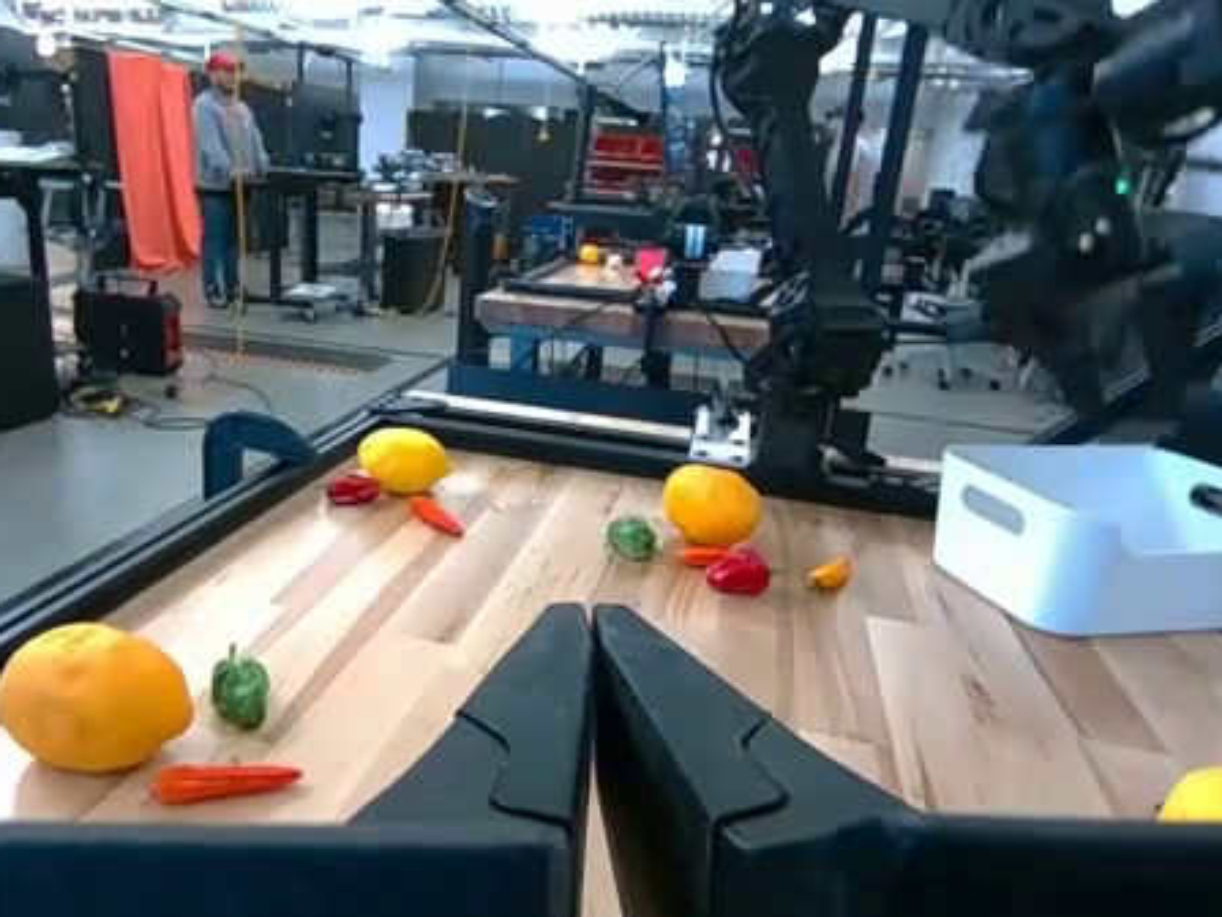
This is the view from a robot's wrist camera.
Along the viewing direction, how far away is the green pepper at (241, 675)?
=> Depth: 39.7 cm.
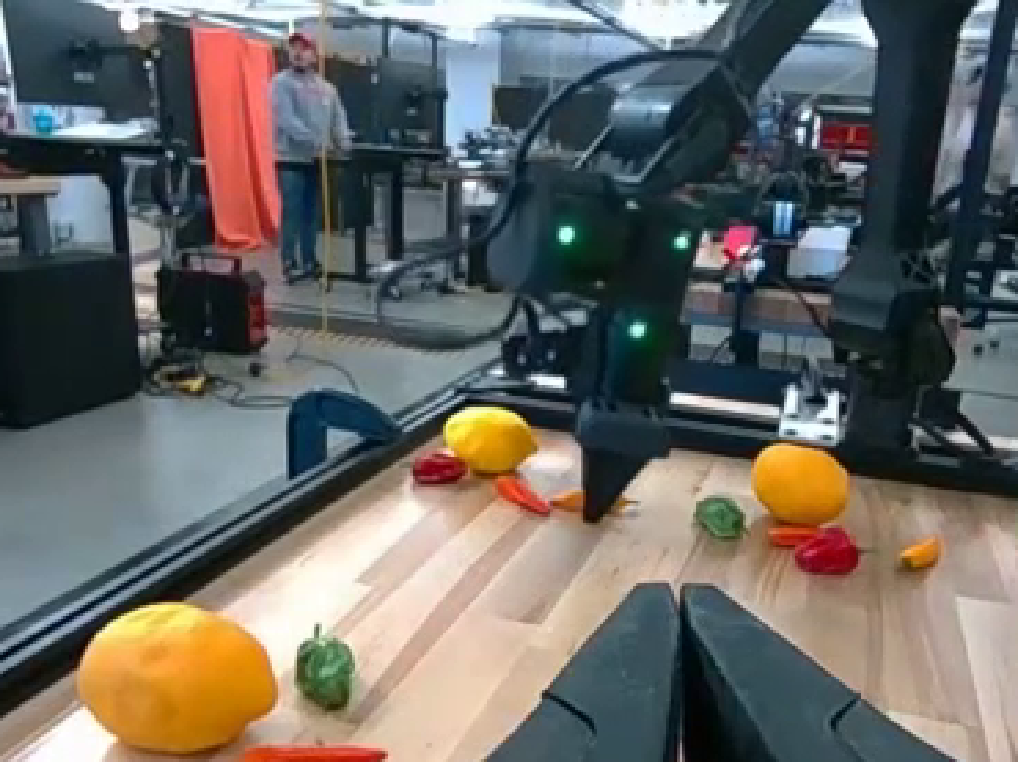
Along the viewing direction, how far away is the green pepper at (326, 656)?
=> Depth: 39.7 cm.
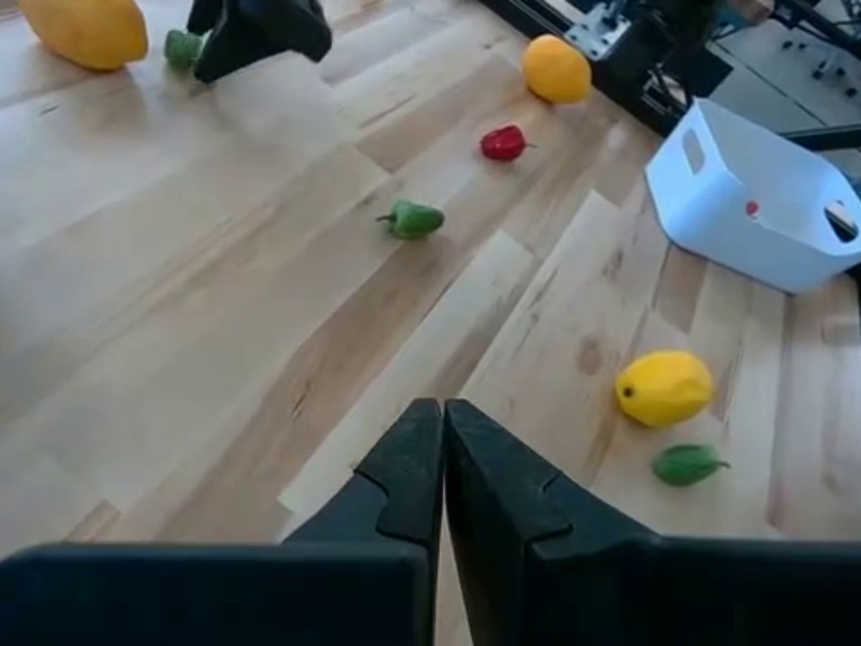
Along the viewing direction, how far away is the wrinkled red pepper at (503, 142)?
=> Depth: 49.7 cm.
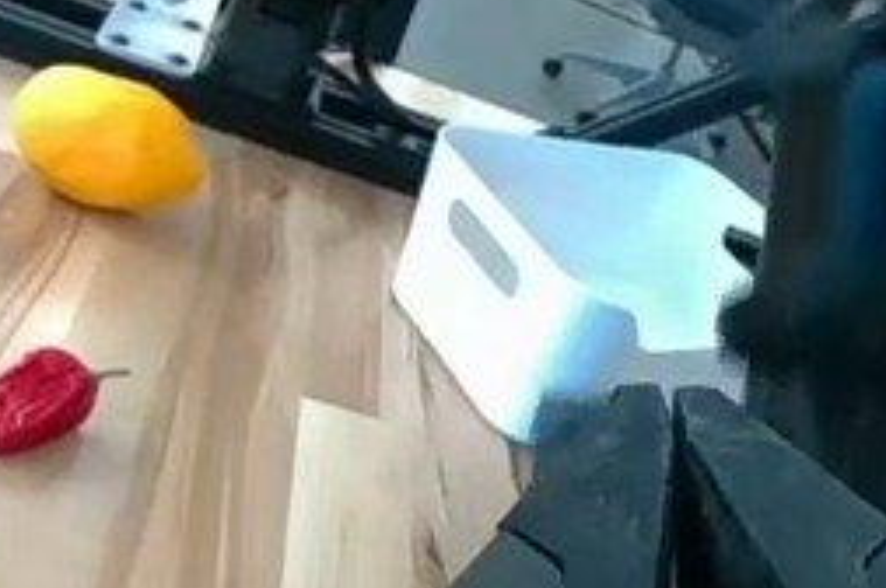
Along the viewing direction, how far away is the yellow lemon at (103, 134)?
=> Depth: 46.0 cm.
